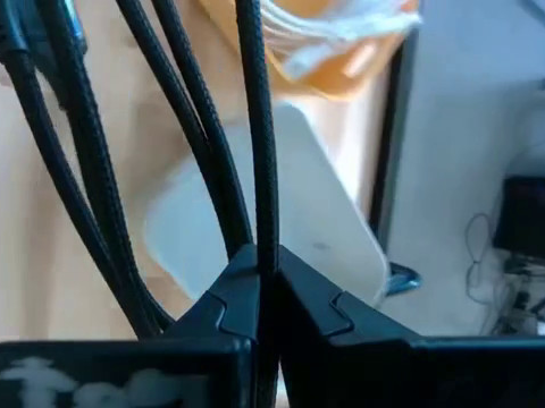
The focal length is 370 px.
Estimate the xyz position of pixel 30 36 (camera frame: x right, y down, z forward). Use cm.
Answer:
(-6.1, -4.2, 8.7)

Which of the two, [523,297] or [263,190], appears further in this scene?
[523,297]

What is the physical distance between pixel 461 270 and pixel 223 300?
8.256 ft

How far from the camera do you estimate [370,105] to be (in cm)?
41.3

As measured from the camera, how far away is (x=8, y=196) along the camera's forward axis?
0.224 m

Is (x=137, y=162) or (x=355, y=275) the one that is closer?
(x=137, y=162)

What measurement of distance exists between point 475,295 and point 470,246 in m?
0.342

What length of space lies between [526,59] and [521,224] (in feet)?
3.336

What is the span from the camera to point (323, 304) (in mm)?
73

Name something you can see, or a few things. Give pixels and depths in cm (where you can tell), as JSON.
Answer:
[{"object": "white bin", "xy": [311, 204], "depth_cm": 31.5}, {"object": "black cable", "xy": [215, 147]}]

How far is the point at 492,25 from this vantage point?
2.159m

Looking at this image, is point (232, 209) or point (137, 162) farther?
point (137, 162)

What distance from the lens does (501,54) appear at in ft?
7.372

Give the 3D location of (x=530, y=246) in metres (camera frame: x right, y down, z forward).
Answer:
(1.533, 0.254, 2.352)

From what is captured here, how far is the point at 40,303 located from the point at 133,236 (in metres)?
0.078

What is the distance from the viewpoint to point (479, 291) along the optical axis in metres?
2.443

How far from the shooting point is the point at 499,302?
2.602 meters

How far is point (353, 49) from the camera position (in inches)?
12.58
